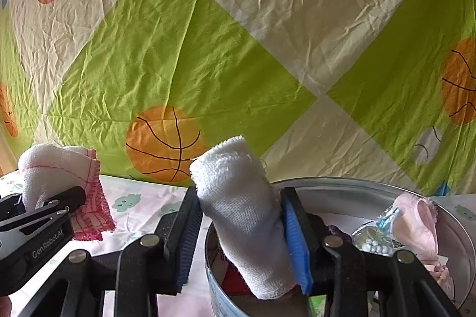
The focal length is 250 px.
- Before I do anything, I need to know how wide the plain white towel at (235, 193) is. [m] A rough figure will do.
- About 0.03 m.
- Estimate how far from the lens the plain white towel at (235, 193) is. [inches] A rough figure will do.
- That's 4 in.
